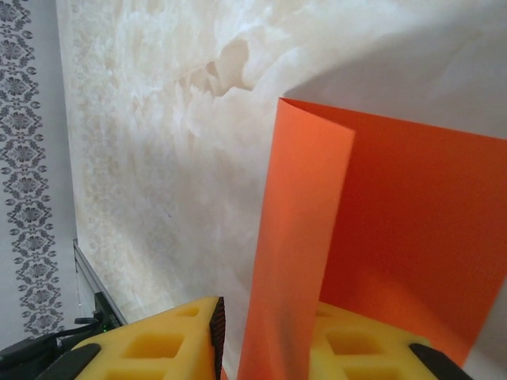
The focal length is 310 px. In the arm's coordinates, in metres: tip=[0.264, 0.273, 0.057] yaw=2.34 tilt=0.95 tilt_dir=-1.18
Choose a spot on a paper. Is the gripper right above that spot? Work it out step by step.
Paper: pixel (396, 237)
Going straight down, the gripper lands at: (342, 275)
Error right in the picture ≈ 0.019 m
Error up in the picture ≈ 0.019 m
Picture right, in the arm's axes = (cos(yaw), sin(yaw)) = (cos(2.34), sin(2.34)) = (-0.696, 0.718)
Picture up, in the arm's axes = (-sin(yaw), cos(yaw)) = (-0.718, -0.696)
Move = error right · picture right + error up · picture up = 0.019 · (-0.696, 0.718) + 0.019 · (-0.718, -0.696) = (-0.027, 0.000) m
Goal = tip + move = (0.264, 0.273) + (-0.027, 0.000) = (0.237, 0.273) m
Distance to move = √((-0.027)² + 0.000²) = 0.027 m
Lined up (within 0.02 m)? 0.027 ≥ 0.02, so no
